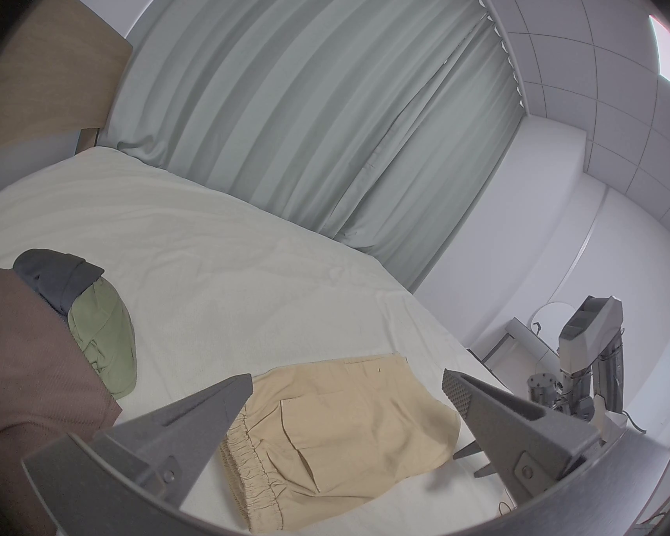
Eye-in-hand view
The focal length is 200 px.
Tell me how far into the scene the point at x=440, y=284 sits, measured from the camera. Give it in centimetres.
204.5 centimetres
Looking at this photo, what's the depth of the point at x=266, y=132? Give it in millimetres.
902 millimetres
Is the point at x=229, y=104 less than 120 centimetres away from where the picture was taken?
yes
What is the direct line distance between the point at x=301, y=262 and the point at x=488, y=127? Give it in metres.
2.116 metres
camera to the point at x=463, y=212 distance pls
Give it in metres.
1.870 metres
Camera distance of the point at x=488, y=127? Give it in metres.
1.365 metres
